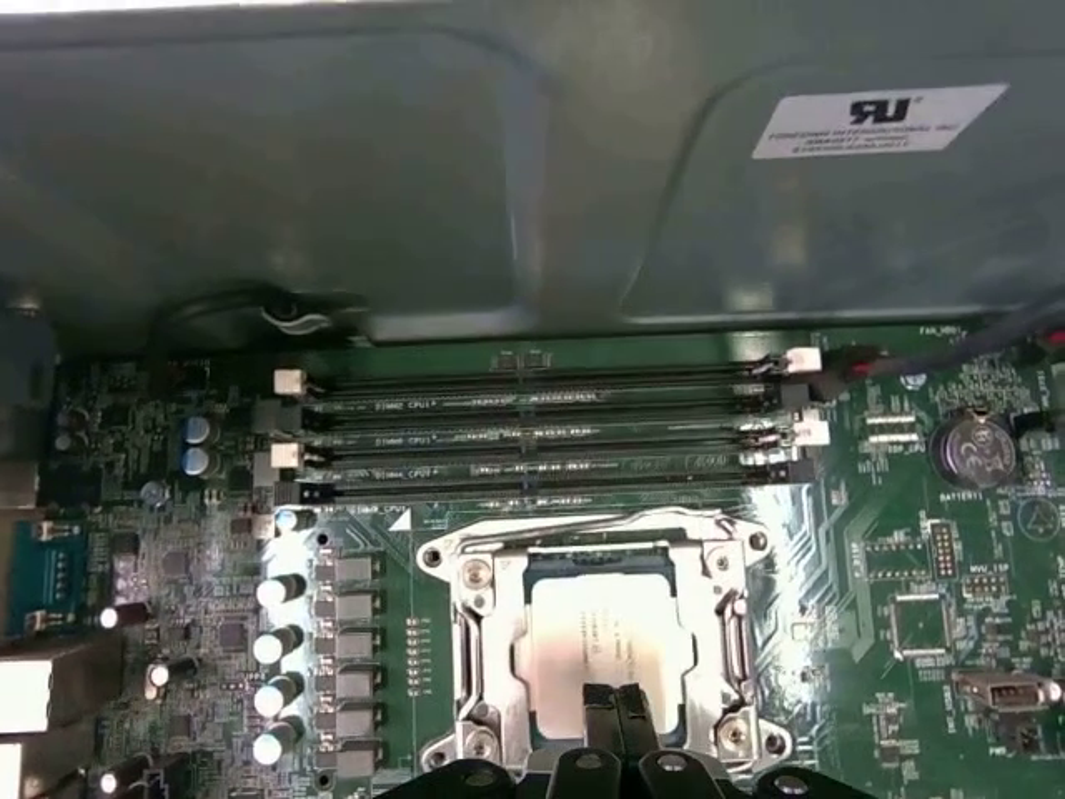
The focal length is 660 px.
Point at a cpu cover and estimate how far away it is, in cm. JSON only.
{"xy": [586, 536], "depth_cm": 18.9}
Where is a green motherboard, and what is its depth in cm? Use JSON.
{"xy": [932, 551], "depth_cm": 19.2}
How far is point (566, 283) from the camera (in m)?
0.162
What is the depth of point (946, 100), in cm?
9.0
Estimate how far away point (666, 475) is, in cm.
19.3
